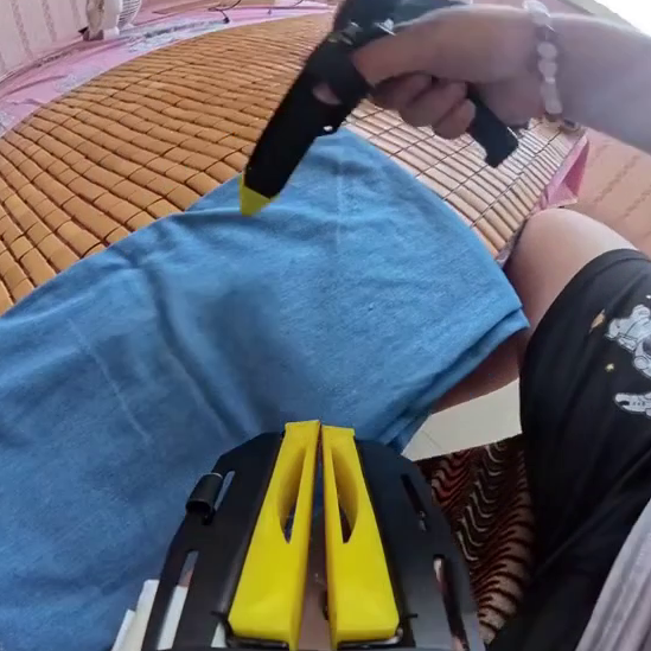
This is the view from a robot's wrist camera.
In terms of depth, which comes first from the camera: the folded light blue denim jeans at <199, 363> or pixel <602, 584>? pixel <602, 584>
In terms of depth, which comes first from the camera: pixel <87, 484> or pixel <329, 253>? pixel <87, 484>
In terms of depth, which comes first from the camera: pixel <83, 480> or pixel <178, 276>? pixel <83, 480>
